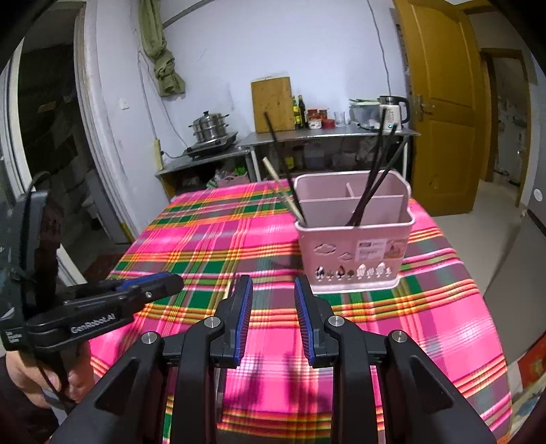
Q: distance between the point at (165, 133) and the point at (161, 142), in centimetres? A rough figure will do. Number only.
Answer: 11
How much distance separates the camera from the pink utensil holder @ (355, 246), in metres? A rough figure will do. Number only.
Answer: 0.24
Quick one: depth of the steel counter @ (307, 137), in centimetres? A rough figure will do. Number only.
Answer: 117
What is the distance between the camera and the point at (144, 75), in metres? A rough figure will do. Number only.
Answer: 1.04
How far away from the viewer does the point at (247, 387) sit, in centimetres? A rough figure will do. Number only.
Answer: 19
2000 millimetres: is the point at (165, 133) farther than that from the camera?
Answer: Nope
